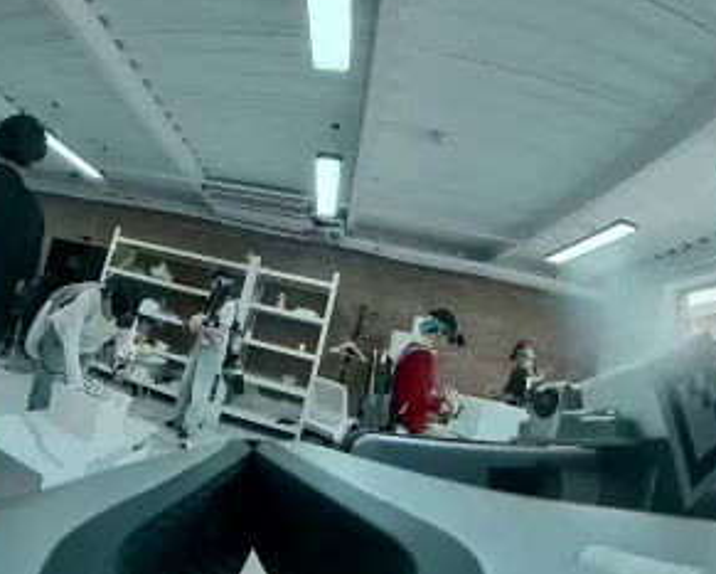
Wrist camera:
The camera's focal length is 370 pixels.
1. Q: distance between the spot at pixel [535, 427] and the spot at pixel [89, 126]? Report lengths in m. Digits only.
4.63
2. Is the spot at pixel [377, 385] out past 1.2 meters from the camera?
yep
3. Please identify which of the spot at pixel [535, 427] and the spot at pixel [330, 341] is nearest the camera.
spot at pixel [535, 427]
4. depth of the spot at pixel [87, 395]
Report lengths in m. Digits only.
1.44
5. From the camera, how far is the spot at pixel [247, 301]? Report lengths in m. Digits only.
4.49
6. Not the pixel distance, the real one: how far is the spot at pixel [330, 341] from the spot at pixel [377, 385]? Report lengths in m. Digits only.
2.71
